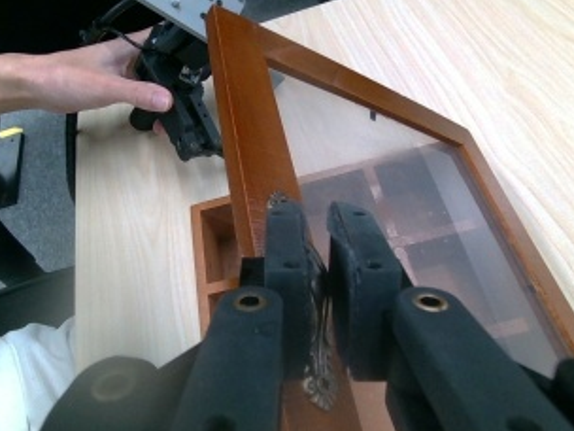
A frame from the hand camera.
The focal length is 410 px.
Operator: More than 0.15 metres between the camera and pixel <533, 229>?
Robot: Yes.
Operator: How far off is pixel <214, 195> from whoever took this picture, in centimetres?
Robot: About 36.0 centimetres.
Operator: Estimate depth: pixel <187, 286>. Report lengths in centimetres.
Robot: About 32.2 centimetres.
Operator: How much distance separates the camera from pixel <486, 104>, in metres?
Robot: About 0.364 metres.
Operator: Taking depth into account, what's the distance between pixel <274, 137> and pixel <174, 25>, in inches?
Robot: About 7.0 inches.
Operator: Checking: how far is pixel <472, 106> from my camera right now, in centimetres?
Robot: About 36.5 centimetres.
